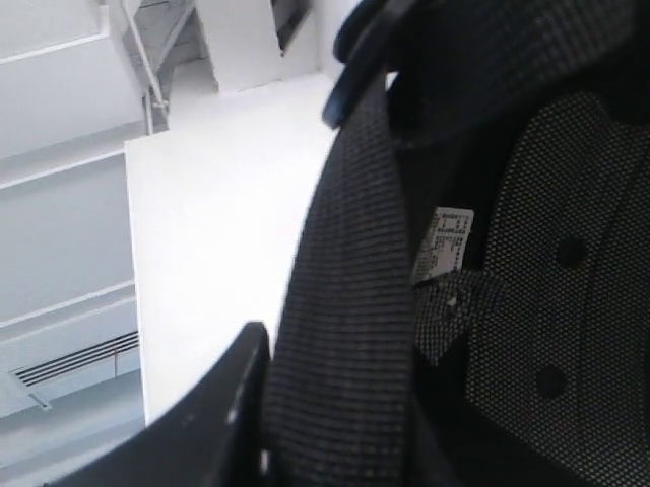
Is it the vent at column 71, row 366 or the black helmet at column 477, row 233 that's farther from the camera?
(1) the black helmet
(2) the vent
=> (2) the vent
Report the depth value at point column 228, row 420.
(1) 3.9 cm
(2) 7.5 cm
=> (2) 7.5 cm
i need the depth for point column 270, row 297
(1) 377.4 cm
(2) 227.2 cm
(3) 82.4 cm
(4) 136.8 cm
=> (4) 136.8 cm
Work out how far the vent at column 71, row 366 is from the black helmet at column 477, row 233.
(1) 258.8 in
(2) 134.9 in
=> (2) 134.9 in
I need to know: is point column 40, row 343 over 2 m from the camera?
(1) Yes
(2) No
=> (1) Yes
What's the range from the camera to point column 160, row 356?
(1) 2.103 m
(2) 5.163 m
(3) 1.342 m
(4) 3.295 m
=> (3) 1.342 m
